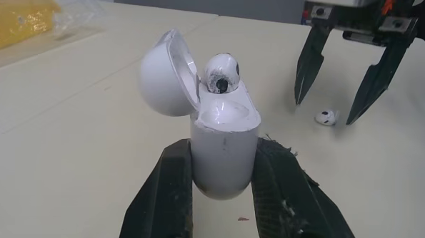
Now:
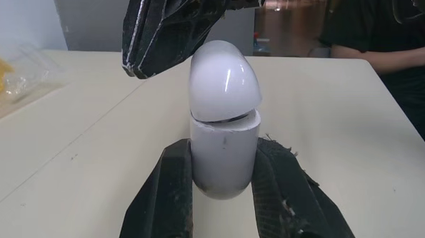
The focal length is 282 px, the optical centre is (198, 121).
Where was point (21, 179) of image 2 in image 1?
[59, 100]
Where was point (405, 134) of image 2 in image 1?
out of view
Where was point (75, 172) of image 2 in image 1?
[106, 101]
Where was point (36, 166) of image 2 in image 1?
[72, 92]
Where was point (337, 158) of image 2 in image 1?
[362, 125]
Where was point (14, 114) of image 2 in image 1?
[59, 48]
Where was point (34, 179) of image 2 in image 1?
[70, 102]
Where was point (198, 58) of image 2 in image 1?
moved
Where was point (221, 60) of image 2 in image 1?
moved
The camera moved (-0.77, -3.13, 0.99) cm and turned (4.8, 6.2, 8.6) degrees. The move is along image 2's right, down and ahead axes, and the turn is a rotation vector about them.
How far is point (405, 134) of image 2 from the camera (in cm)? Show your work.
Match in image 1: out of view, so can't triangulate
Estimated depth ≈ 30.3 cm
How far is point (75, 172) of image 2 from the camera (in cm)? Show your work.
Match in image 1: (106, 101)
Lens distortion: small
With the camera's turn undone = (106, 101) rotated by (-4.8, -6.2, -8.6) degrees = (71, 141)
Parallax in y = 141 - 172 = -31 px
Pixels from centre = 141 - 121 = 20 px
Depth = (focal length · move down - pixels from centre · move ahead) / parallax = (282 · (-3.13) - 20 · 0.99) / (-31) = (-882.66 - 19.8) / (-31) = -902.46 / (-31) = 29.1 cm
